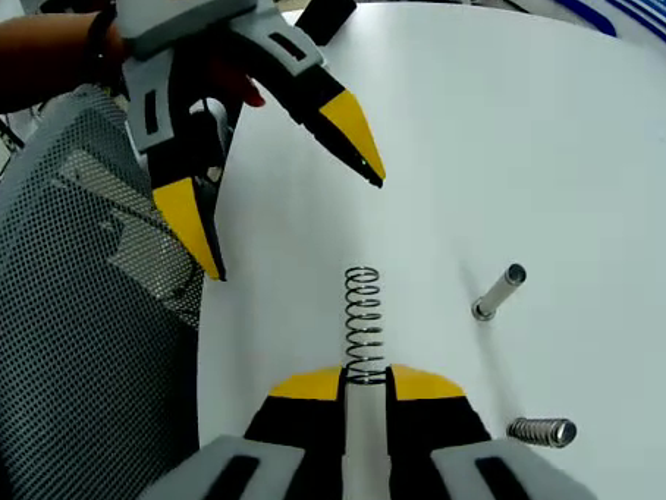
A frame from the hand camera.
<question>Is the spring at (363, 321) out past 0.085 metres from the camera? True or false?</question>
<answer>True.</answer>
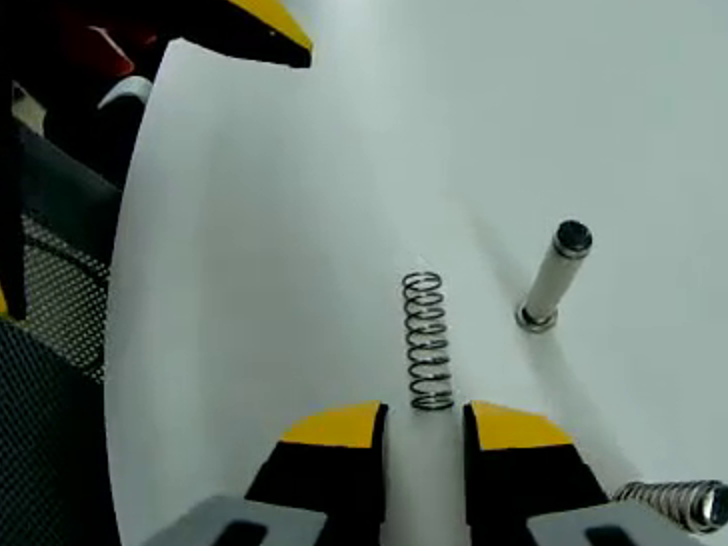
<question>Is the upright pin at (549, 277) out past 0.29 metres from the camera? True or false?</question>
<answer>False.</answer>
